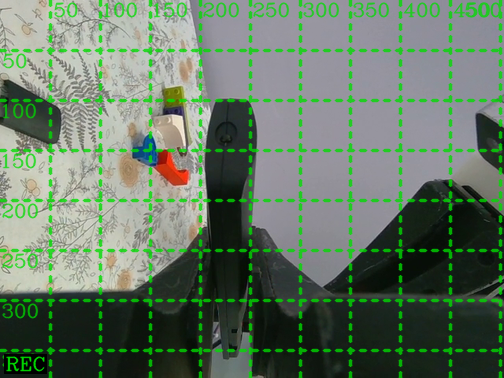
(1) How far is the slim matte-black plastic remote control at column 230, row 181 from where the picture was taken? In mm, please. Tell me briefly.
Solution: Depth: 85 millimeters.
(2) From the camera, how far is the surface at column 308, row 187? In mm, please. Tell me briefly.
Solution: Around 821 millimeters.
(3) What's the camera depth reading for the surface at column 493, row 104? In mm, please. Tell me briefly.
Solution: Estimated at 166 millimeters.
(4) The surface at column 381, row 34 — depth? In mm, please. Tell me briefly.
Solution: Estimated at 678 millimeters.
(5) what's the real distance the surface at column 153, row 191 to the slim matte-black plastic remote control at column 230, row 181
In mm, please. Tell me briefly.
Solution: I'd say 435 millimeters.
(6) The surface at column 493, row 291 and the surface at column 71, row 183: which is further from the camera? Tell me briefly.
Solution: Farther: the surface at column 71, row 183
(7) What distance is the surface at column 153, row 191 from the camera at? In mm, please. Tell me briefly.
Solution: The surface at column 153, row 191 sits about 496 millimeters away.
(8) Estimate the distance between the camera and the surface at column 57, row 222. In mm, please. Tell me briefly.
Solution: 313 millimeters, roughly.
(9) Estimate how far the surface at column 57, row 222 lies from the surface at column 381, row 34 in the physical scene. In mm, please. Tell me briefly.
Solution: Roughly 664 millimeters.
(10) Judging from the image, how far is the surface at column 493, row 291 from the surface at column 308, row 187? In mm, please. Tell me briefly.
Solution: It comes to 650 millimeters.
